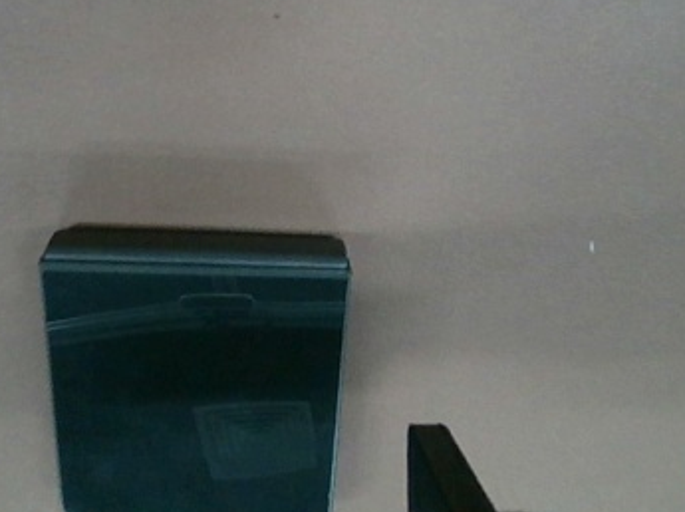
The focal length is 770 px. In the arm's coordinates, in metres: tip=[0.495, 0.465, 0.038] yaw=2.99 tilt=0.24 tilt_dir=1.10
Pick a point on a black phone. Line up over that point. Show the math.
Black phone: pixel (195, 384)
Where the gripper would land: (192, 390)
Error right in the picture ≈ 0.001 m
Error up in the picture ≈ 0.002 m
Picture right, in the arm's axes = (cos(yaw), sin(yaw)) = (cos(2.99), sin(2.99)) = (-0.989, 0.151)
Picture up, in the arm's axes = (-sin(yaw), cos(yaw)) = (-0.151, -0.989)
Move = error right * picture right + error up * picture up = 0.001 * (-0.989, 0.151) + 0.002 * (-0.151, -0.989) = (-0.001, -0.002) m
Goal = tip + move = (0.495, 0.465) + (-0.001, -0.002) = (0.494, 0.463) m
Distance to move = sqrt((-0.001)^2 + (-0.002)^2) = 0.002 m
Lined up before the move (within 0.02 m)? 0.002 < 0.02, so yes
